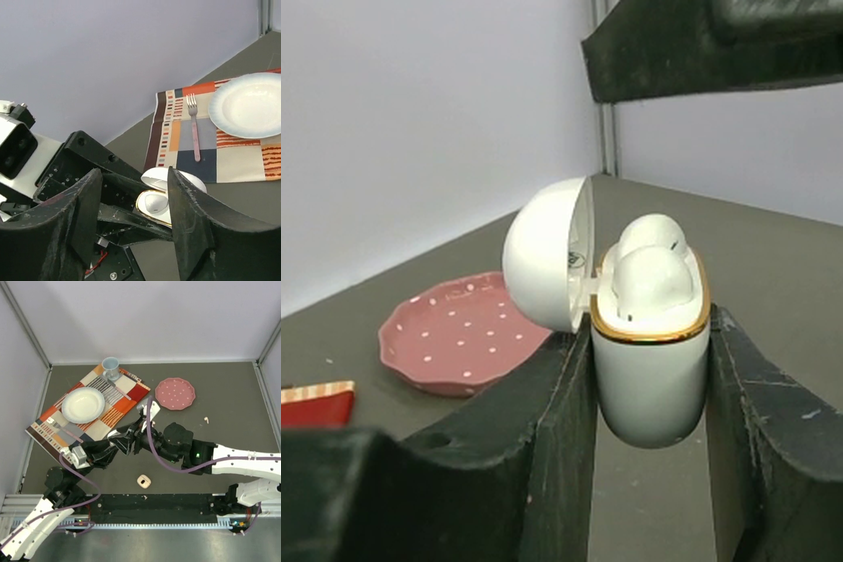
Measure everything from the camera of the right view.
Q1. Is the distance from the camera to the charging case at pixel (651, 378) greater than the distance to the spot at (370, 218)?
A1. No.

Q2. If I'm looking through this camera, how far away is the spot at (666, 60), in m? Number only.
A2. 0.121

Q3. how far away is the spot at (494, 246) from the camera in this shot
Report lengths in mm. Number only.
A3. 832

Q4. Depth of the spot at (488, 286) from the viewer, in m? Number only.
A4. 0.706

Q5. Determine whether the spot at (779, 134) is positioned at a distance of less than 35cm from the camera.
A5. No.

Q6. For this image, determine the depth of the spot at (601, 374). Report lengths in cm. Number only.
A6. 11.9

